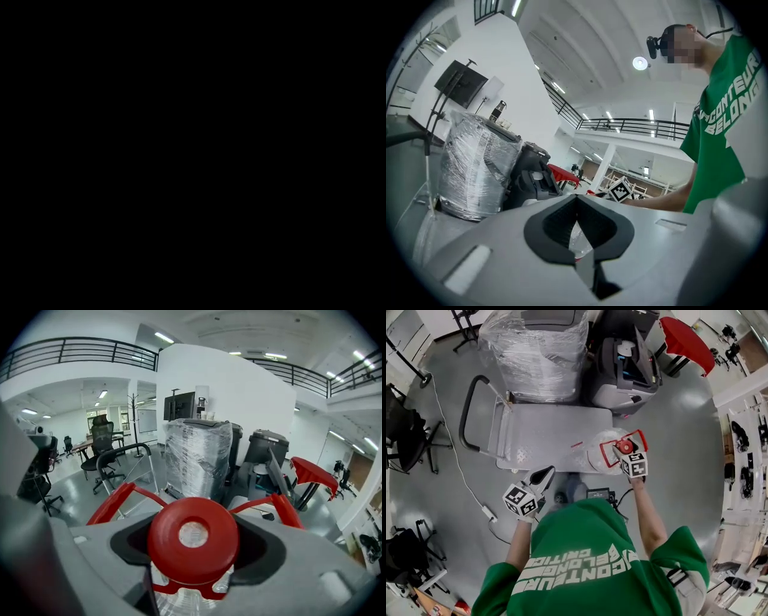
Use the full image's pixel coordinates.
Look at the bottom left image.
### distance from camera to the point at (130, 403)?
98.2 inches.

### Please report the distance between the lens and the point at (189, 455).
34.2 inches.

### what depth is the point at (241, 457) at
81.4 inches.

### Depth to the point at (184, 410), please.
84.9 inches.

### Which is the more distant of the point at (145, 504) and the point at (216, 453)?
The point at (145, 504).

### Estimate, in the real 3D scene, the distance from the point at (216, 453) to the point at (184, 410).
71.8 inches.

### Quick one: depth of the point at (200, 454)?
32.3 inches.

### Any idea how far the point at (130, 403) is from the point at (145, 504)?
123.4 inches.

